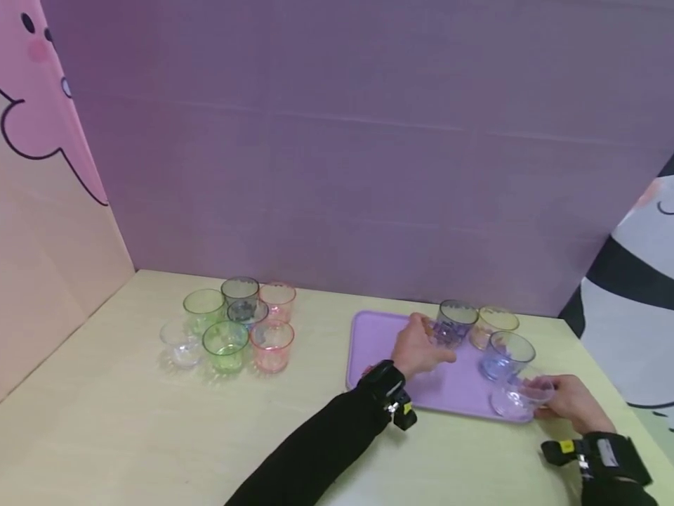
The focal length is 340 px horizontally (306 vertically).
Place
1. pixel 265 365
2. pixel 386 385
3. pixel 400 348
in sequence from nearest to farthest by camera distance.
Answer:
pixel 386 385, pixel 400 348, pixel 265 365

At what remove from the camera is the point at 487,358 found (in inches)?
24.31

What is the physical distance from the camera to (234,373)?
1.846 feet

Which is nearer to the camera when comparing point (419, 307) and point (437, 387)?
point (437, 387)

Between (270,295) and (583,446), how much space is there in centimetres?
53.1

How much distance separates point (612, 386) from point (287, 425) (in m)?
0.603

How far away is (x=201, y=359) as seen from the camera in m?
0.573

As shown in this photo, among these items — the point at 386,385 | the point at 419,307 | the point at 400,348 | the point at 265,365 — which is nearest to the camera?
the point at 386,385

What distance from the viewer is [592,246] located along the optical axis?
28.29 inches

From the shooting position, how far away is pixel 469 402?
1.863ft

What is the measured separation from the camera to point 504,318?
66.4cm

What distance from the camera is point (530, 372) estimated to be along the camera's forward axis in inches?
22.77

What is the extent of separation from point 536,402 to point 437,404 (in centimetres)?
14.4

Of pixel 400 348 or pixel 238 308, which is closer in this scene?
pixel 400 348

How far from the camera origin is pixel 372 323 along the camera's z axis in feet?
2.207

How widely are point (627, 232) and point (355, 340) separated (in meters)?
0.545

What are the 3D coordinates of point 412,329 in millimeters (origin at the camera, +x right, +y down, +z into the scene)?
(124, 139, 556)

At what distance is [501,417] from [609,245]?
42.6 centimetres

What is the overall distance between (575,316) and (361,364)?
0.514 meters

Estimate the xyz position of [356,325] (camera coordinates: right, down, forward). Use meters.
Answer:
(0.038, 0.161, 0.675)

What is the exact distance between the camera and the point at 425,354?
1.682 ft

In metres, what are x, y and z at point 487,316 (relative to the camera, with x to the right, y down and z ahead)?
(0.292, 0.137, 0.662)
